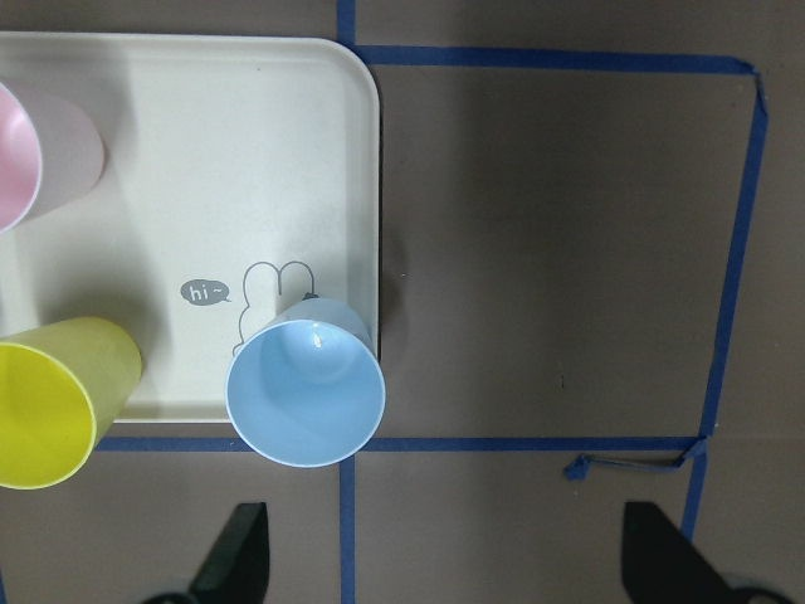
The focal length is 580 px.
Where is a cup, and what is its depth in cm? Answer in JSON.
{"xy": [71, 371], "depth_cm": 27.1}
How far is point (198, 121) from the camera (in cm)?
32.4
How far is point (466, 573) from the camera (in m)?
0.41
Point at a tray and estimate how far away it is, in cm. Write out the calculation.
Location: (230, 206)
Opposite edges: (189, 37), (189, 420)
Span in pixels = 420 - 37 = 383 px
Real span ~ 22.5 cm
Distance from the camera = focal length * real span / span in pixels = 580 * 22.5 / 383 = 34.1 cm
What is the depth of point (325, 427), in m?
0.32
